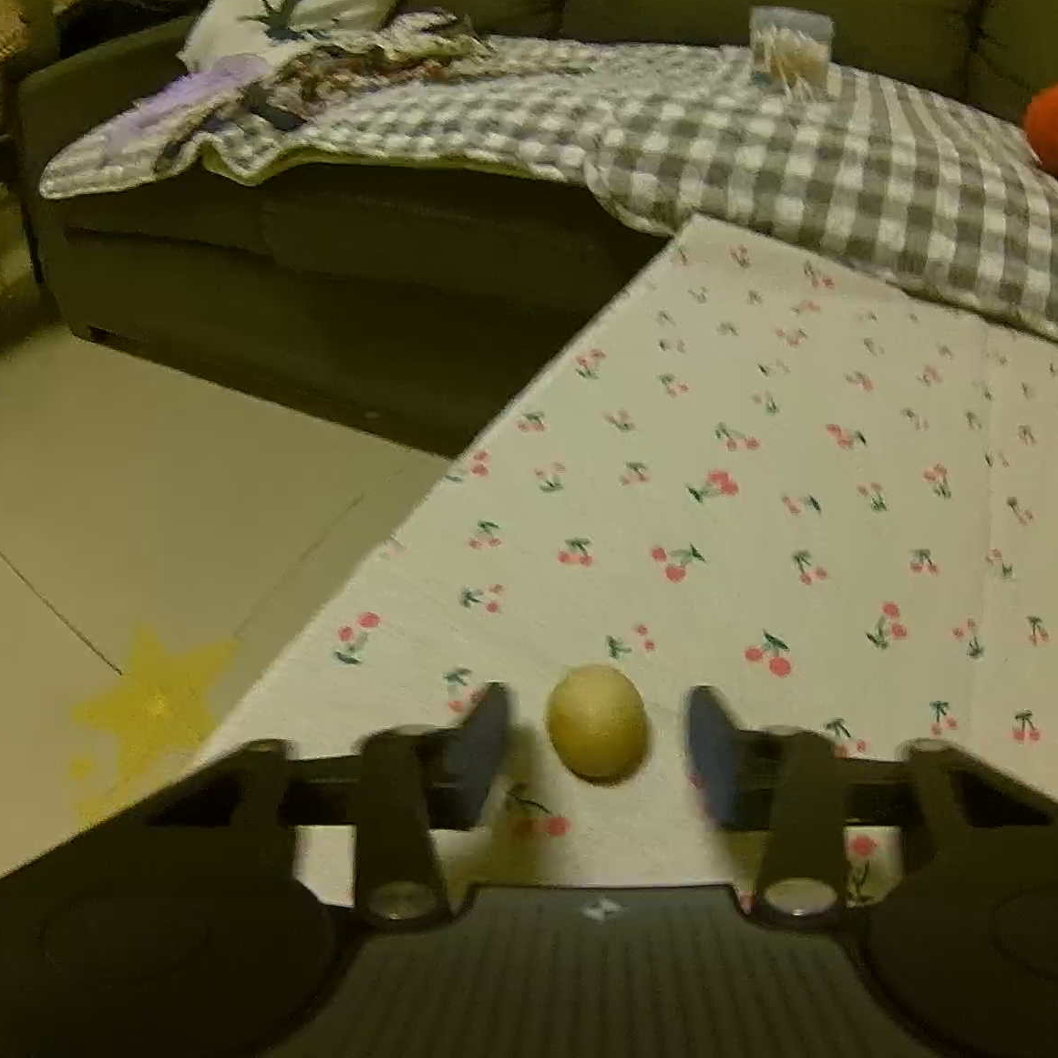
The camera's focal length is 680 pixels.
[request] So which is further, the checked blanket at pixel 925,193 or the small yellow-green round fruit at pixel 596,707?
[reply] checked blanket
[request] Find the true width of the small yellow-green round fruit at pixel 596,707. Answer in cm. Leave out the unit.
[reply] 2.4
